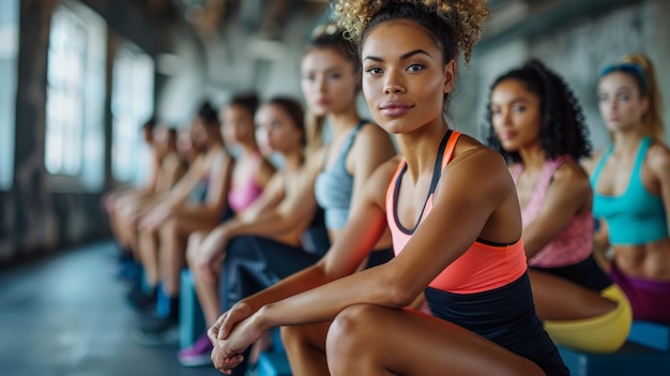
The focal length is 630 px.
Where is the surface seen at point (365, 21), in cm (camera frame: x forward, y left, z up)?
(128, -6, 34)

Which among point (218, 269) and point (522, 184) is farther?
point (218, 269)

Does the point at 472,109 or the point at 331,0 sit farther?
the point at 472,109

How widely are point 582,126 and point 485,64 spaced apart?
185 inches

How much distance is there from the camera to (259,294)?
132 cm

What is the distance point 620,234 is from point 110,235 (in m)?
8.07

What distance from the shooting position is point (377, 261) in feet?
5.45

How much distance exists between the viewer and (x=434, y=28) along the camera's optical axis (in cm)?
118

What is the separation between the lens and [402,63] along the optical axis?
1.17 m

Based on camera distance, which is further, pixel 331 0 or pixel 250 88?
pixel 250 88

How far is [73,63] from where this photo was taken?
7.53 metres

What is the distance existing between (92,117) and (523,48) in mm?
5595

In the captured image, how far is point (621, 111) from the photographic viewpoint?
2193mm

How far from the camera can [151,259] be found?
144 inches

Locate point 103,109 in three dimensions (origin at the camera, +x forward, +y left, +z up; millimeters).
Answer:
(8422, 3116, 1051)

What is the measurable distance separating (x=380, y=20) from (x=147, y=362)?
74.1 inches

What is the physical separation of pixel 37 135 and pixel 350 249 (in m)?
5.49

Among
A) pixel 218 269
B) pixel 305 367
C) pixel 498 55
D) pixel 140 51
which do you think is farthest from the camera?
pixel 140 51

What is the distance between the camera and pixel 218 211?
129 inches

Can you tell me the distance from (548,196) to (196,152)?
3.17m

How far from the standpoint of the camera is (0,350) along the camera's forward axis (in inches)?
105

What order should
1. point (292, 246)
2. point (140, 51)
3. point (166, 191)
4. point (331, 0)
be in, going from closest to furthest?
point (331, 0)
point (292, 246)
point (166, 191)
point (140, 51)

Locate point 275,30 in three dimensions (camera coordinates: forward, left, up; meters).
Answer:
(10.35, 0.98, 2.60)
